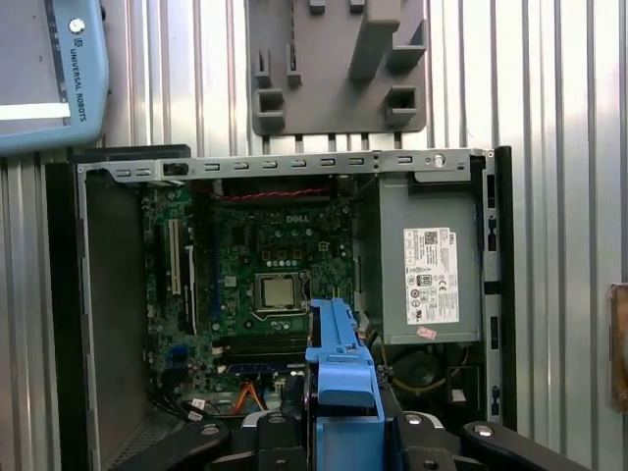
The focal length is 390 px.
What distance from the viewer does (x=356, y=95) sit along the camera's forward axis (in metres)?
0.460

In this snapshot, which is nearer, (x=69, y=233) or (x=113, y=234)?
(x=69, y=233)

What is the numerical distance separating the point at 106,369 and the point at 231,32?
0.391 metres

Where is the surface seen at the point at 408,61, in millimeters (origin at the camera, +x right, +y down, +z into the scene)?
(109, -206, 446)

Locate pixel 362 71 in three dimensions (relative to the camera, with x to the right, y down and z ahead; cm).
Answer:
(5.5, -19.1, 43.7)

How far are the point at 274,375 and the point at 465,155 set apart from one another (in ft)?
1.018

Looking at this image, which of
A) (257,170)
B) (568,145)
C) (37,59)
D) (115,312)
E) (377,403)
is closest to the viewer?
(377,403)

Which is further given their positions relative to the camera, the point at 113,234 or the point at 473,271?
the point at 113,234

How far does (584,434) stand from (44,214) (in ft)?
2.350

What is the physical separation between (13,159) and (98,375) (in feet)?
1.049

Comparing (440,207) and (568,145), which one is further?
(568,145)

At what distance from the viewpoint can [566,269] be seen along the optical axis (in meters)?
0.471

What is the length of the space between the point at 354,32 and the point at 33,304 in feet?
1.667

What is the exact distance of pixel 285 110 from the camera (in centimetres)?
45.8

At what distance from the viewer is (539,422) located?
47.5cm

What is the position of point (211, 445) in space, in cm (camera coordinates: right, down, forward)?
(-2.6, 5.2, 9.7)

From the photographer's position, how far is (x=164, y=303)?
0.451 m

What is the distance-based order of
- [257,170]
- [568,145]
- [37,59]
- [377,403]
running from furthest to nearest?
[568,145] → [37,59] → [257,170] → [377,403]

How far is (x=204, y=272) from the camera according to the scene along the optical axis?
40.7 cm

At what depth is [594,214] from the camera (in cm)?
46.9

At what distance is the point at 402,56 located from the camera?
1.427 ft

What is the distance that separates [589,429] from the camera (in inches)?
18.70

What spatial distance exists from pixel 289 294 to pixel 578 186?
0.373m
